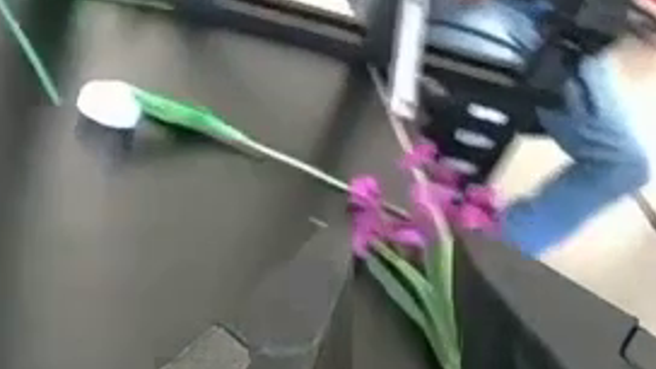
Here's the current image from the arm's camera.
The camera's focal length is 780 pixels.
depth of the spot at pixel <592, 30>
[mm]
About 949 mm from the camera.
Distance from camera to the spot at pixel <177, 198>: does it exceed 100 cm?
No
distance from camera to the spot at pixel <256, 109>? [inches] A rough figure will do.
It's 29 in away.
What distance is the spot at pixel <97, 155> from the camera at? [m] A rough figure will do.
It's roughly 0.60 m from the lens.
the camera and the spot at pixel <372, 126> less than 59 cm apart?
No
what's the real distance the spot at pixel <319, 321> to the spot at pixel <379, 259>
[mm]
roughly 547 mm
